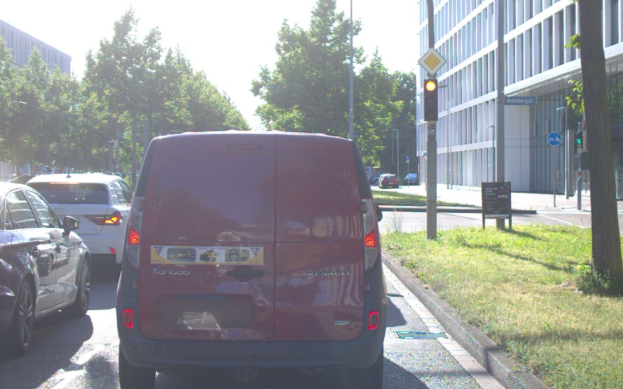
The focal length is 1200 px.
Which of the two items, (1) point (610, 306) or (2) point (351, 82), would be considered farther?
(2) point (351, 82)

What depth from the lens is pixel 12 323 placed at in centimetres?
919

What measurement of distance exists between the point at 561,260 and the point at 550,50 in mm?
53317

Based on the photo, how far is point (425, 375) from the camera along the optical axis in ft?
30.2

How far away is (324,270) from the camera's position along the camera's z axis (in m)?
7.51

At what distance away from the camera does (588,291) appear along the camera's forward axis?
1358 centimetres

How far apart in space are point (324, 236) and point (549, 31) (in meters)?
64.9

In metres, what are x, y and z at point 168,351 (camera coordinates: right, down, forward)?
(-0.88, 0.96, 7.41)

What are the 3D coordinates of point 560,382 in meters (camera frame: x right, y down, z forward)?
(1.68, 1.26, 8.17)

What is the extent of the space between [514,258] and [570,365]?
399 inches

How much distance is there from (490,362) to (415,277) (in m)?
6.60

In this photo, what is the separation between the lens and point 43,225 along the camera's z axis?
10.7 metres

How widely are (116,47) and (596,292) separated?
58136 millimetres

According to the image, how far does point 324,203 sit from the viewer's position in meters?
7.52

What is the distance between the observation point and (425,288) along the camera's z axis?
15.0m

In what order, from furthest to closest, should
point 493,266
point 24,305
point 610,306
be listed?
point 493,266
point 610,306
point 24,305

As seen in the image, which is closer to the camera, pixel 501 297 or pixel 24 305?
pixel 24 305

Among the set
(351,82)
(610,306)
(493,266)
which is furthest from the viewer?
(351,82)

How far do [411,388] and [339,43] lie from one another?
62961mm

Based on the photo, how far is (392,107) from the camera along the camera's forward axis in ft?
227

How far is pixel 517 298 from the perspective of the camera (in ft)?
42.2

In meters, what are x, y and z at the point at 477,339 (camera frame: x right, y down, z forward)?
(1.44, 1.26, 10.48)
